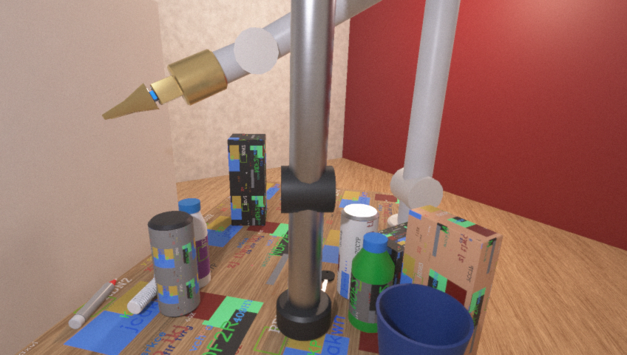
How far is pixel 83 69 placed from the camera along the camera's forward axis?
71.7 centimetres

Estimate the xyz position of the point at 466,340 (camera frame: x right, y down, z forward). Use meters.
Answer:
(0.131, 0.139, 0.278)

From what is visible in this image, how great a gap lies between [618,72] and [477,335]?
2399mm

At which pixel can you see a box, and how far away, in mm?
[452,260], 344 mm

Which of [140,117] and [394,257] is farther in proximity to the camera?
[140,117]

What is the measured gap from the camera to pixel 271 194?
0.881 metres

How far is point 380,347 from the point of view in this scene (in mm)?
316

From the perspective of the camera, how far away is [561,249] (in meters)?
2.011

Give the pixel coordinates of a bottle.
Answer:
(369,281)

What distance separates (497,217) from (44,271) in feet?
8.656

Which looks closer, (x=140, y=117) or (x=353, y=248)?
(x=353, y=248)

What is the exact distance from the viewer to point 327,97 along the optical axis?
32.1cm

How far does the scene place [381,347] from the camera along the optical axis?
313 mm

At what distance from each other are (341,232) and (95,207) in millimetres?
649

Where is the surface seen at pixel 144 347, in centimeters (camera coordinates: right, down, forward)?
(-19.9, 20.0, 38.2)

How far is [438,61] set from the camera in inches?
21.34

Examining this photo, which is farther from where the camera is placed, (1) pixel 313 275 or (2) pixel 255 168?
(2) pixel 255 168

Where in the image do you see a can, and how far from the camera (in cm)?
[174, 262], 40.3 cm

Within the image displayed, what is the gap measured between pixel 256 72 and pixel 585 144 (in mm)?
2437

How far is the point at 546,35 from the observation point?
7.191 feet

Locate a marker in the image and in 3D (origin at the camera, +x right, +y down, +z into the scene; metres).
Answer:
(92, 305), at (-0.293, 0.169, 0.429)
